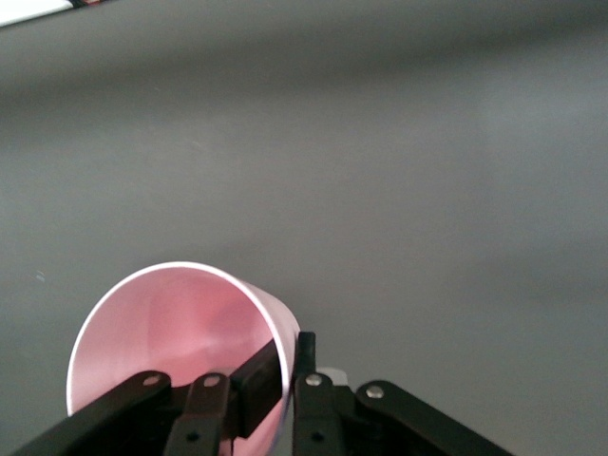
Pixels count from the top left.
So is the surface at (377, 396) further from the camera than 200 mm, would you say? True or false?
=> false
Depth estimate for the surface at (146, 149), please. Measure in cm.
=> about 61.3 cm
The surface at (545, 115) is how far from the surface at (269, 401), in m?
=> about 0.584 m
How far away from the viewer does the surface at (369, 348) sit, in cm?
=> about 61.3 cm
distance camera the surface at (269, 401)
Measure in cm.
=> about 12.5 cm
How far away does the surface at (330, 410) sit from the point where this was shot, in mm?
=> about 99 mm
